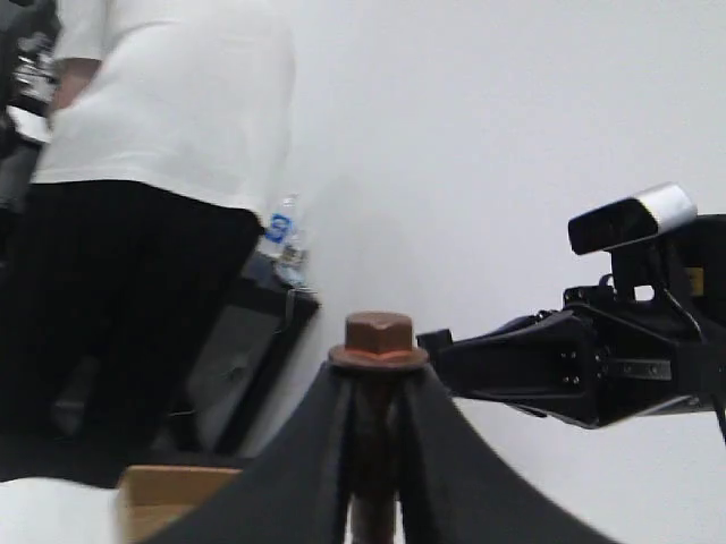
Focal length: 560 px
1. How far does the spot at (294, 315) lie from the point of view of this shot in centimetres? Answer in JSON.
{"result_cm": 133.7}
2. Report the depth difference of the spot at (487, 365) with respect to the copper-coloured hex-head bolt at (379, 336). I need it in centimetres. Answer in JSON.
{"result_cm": 16.5}
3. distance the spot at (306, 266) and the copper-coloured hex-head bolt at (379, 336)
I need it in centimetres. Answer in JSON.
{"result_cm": 126.1}
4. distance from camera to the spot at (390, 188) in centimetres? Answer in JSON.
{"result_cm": 112.8}
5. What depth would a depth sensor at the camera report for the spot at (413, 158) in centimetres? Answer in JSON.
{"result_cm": 108.2}
